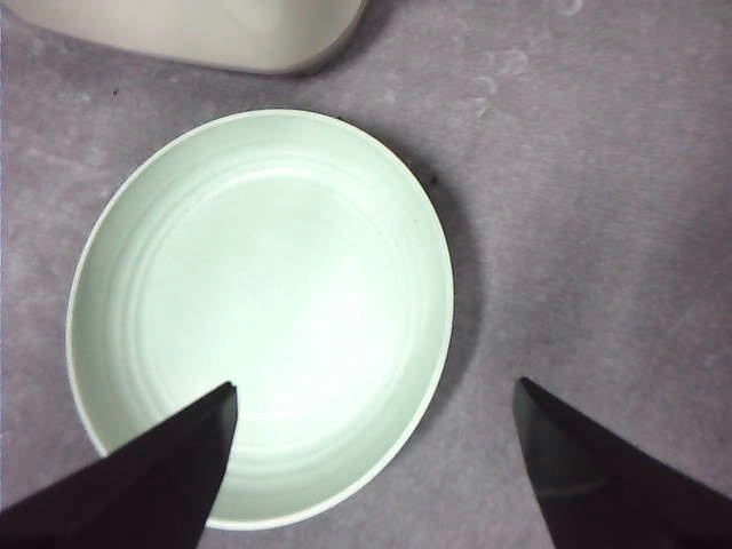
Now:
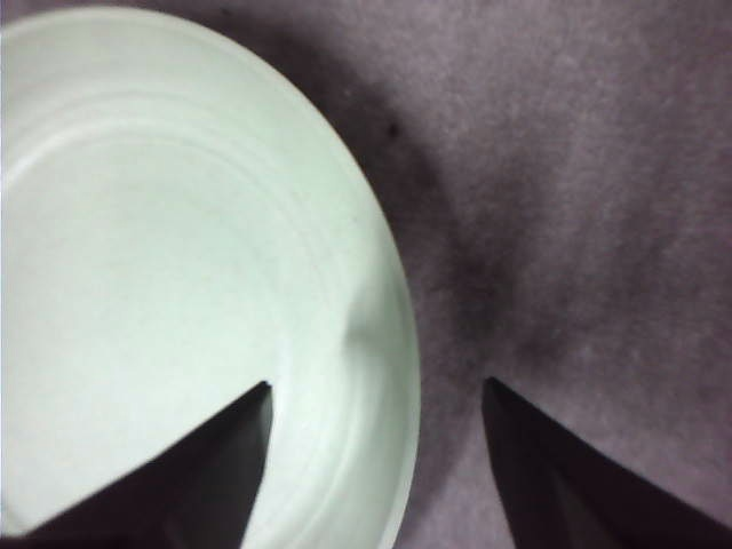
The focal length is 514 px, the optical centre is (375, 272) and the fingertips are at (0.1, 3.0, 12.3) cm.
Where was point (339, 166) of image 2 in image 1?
[411, 189]
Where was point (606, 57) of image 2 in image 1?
[547, 146]
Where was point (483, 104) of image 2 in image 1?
[483, 168]
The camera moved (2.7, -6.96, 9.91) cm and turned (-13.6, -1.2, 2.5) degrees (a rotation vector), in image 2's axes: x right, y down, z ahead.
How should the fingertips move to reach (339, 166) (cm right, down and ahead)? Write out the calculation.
In image 1: (411, 189)
Lens distortion: small
With the camera's turn undone = (411, 189) rotated by (13.6, 1.2, -2.5) degrees = (418, 54)
Parallax in y = 54 − 166 = -112 px
Pixels from centre = 54 − 272 = -218 px
Depth = (focal length × move down − pixels from centre × move ahead) / parallax = (514 × (-6.96) − (-218) × 9.91) / (-112) = (-3577.44 − (-2160.38)) / (-112) = -1417.06 / (-112) = 12.7 cm
Right of the camera = (x − centre x) × depth / focal length = (339 − 375) × 12.7 / 514 = -0.9 cm
Down from the camera = (y − centre y) × depth / focal length = (166 − 272) × 12.7 / 514 = -2.6 cm
Offset = (right, down, depth) − fingertips = (-0.9, -2.6, 12.7) − (0.1, 3.0, 12.3) = (-1.0, -5.6, 0.4) cm
Would closing now pinch that exact spot? no
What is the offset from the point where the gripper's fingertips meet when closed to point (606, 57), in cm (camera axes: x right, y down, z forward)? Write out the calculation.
In image 1: (547, 146)
Lens distortion: small
With the camera's turn undone = (547, 146) rotated by (13.6, 1.2, -2.5) degrees = (567, -5)
Parallax in y = -5 − 57 = -62 px
Pixels from centre = -5 − 272 = -277 px
Depth = (focal length × move down − pixels from centre × move ahead) / parallax = (514 × (-6.96) − (-277) × 9.91) / (-62) = (-3577.44 − (-2745.07)) / (-62) = -832.37 / (-62) = 13.4 cm
Right of the camera = (x − centre x) × depth / focal length = (606 − 375) × 13.4 / 514 = 6.0 cm
Down from the camera = (y − centre y) × depth / focal length = (57 − 272) × 13.4 / 514 = -5.6 cm
Offset = (right, down, depth) − fingertips = (6.0, -5.6, 13.4) − (0.1, 3.0, 12.3) = (5.9, -8.6, 1.1) cm
Would closing now pinch that exact spot? no
